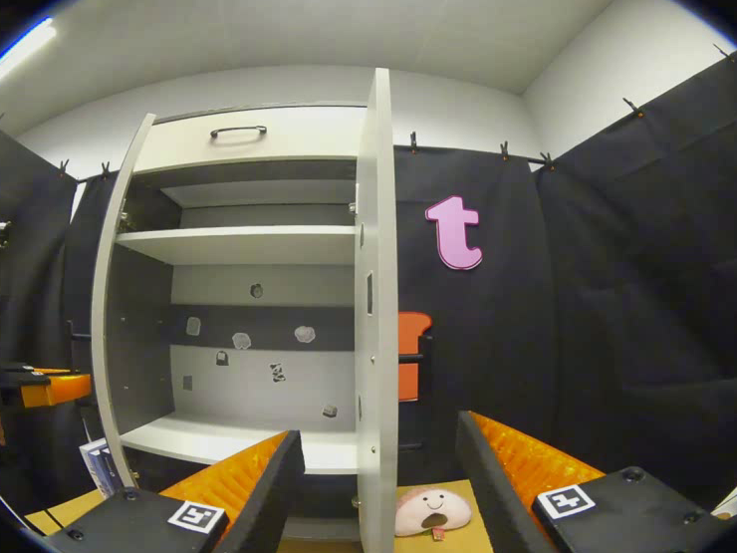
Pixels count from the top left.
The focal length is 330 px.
Question: Give me the range from the camera to the spot at x=615, y=296.
A: 787 mm
B: 401 mm
Answer: B

Question: How far from the camera would you say the spot at x=406, y=123 is?
A: 204 mm
B: 1082 mm
C: 355 mm
D: 620 mm
Answer: B

Question: For this image, determine the depth of the spot at x=229, y=277.
A: 370 mm
B: 219 mm
Answer: A

Question: Is the spot at x=156, y=436 more remote from the camera than the spot at x=321, y=401?
A: No
B: Yes
Answer: A

Question: how far away is the spot at x=321, y=401 from the spot at x=609, y=190
A: 1172 mm
B: 302 mm
C: 2310 mm
D: 595 mm
Answer: D

Question: Say how far the spot at x=615, y=296 is from the spot at x=229, y=277.
A: 987 mm
B: 575 mm
Answer: B

Question: How far off is the spot at x=470, y=197 from the spot at x=406, y=123?
A: 729 mm
B: 379 mm
Answer: A

Question: what depth is the spot at x=470, y=197 at
A: 914 mm
B: 553 mm
C: 2503 mm
D: 1513 mm
Answer: B

